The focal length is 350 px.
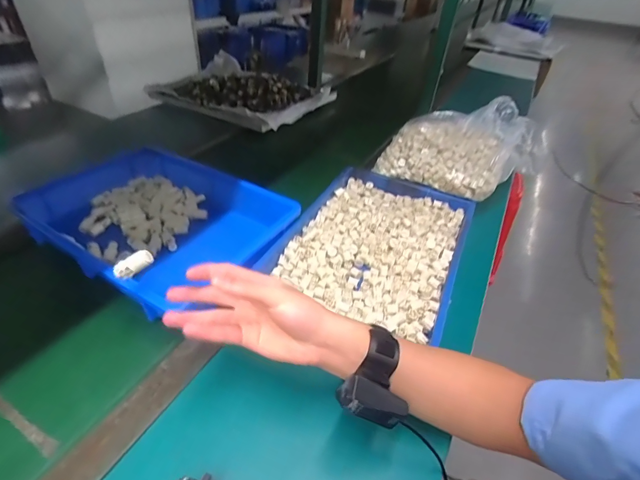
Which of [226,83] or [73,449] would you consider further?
[226,83]

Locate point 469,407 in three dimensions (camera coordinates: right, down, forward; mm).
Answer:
(162, 182, 380)

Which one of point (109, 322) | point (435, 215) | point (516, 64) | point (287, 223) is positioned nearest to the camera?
point (109, 322)

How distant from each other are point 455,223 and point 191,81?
3.509 ft

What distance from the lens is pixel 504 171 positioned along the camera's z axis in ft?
2.468

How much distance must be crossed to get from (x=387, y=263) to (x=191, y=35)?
2.455m

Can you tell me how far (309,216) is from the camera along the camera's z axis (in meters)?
0.666

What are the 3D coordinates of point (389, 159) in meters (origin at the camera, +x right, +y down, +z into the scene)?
(0.156, -0.179, 0.783)

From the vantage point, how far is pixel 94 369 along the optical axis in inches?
17.76

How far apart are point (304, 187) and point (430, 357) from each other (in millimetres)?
682

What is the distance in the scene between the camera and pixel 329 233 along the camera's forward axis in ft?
2.058

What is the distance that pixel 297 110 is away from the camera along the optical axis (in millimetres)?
1061

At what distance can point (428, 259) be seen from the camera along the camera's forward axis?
0.579 m

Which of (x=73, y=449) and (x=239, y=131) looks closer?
(x=73, y=449)

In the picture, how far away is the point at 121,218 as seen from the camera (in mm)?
663

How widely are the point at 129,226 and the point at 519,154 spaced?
2.594 ft

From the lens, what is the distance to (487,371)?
0.388 meters

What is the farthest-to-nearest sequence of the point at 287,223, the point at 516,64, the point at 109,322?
the point at 516,64 → the point at 287,223 → the point at 109,322

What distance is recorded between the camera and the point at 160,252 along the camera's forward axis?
0.604 m

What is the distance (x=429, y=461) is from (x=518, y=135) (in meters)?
0.664

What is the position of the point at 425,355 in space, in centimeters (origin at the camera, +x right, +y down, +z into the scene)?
(11.7, 12.7, 38.9)

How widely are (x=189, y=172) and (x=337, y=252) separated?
0.365 metres

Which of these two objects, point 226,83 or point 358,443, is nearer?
point 358,443
